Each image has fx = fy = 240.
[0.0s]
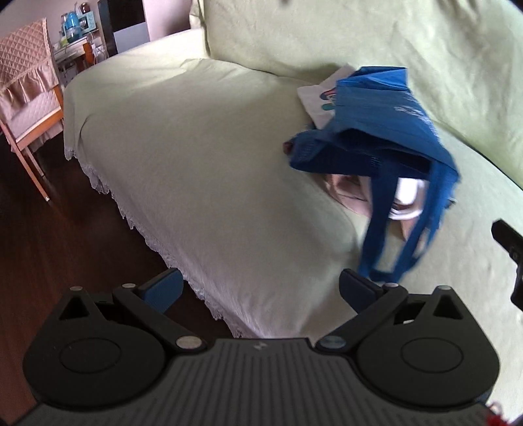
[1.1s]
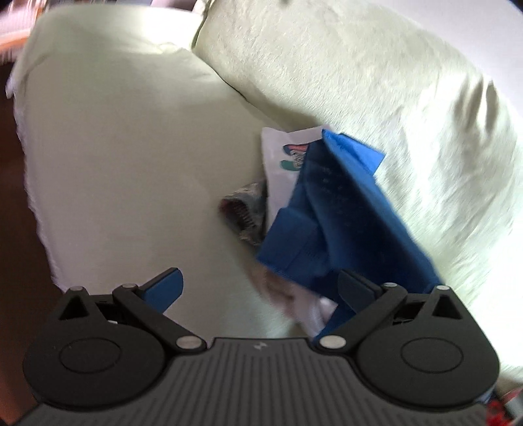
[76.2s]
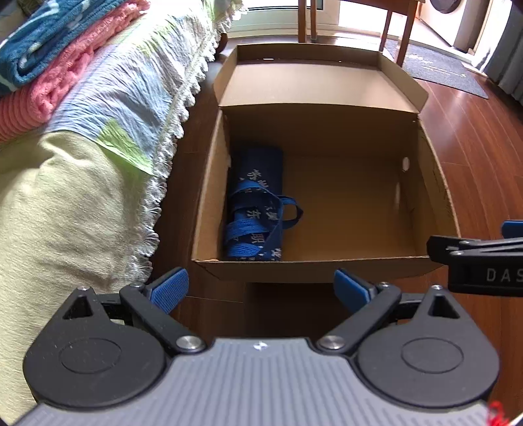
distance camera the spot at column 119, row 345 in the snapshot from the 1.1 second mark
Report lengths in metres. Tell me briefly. About 0.052 m.
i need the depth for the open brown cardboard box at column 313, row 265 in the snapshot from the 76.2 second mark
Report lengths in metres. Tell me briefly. Roughly 0.253 m.
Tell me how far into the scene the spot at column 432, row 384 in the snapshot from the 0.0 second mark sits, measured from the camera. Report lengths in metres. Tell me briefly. Roughly 0.037 m.
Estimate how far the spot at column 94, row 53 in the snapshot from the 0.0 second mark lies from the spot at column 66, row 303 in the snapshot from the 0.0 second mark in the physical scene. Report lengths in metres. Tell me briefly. approx 2.614 m
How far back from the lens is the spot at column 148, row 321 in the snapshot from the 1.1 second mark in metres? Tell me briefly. Close to 0.068 m.
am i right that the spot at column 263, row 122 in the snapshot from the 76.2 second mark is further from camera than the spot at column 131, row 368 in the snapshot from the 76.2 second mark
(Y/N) Y
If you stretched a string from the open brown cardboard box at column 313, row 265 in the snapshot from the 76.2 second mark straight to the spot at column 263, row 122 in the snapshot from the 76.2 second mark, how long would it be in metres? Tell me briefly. About 0.248 m apart.
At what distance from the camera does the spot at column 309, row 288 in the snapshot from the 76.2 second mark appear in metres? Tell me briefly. Maybe 0.518 m.
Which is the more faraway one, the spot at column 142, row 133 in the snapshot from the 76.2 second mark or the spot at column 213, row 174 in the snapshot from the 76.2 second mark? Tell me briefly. The spot at column 142, row 133 in the snapshot from the 76.2 second mark is farther.
